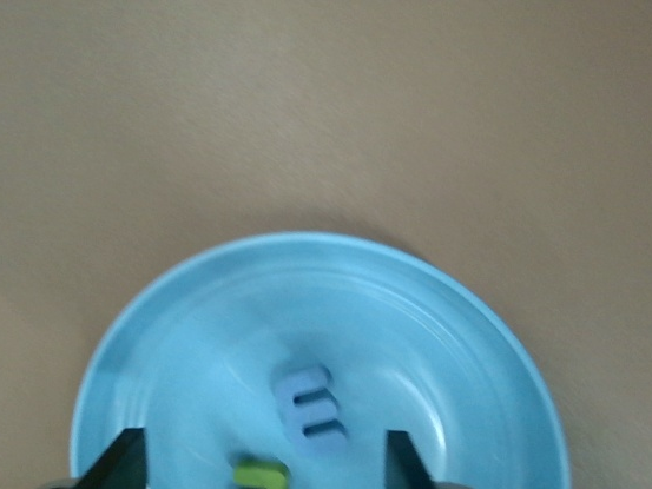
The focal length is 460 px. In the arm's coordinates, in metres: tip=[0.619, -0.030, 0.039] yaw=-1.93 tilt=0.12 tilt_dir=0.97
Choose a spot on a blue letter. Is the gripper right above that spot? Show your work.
Blue letter: at (308, 408)
Where the gripper would land: (279, 424)
Error right in the picture ~ 0.014 m
Error up in the picture ~ 0.009 m
Picture right, in the arm's axes = (cos(yaw), sin(yaw)) = (cos(-1.93), sin(-1.93)) = (-0.352, -0.936)
Picture up, in the arm's axes = (-sin(yaw), cos(yaw)) = (0.936, -0.352)
Move = error right * picture right + error up * picture up = 0.014 * (-0.352, -0.936) + 0.009 * (0.936, -0.352) = (0.003, -0.016) m
Goal = tip + move = (0.619, -0.030) + (0.003, -0.016) = (0.622, -0.046) m
Length of the move = sqrt(0.003**2 + (-0.016)**2) = 0.016 m
Lined up (within 0.02 m)? 0.016 < 0.02, so yes
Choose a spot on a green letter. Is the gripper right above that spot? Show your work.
Green letter: at (261, 486)
Where the gripper would land: (279, 424)
Error right in the picture ~ -0.008 m
Error up in the picture ~ -0.027 m
Picture right, in the arm's axes = (cos(yaw), sin(yaw)) = (cos(-1.93), sin(-1.93)) = (-0.352, -0.936)
Picture up, in the arm's axes = (-sin(yaw), cos(yaw)) = (0.936, -0.352)
Move = error right * picture right + error up * picture up = -0.008 * (-0.352, -0.936) + (-0.027) * (0.936, -0.352) = (-0.022, 0.017) m
Goal = tip + move = (0.619, -0.030) + (-0.022, 0.017) = (0.597, -0.013) m
Length of the move = sqrt((-0.022)**2 + 0.017**2) = 0.028 m
Lined up (within 0.02 m)? 0.028 >= 0.02, so no
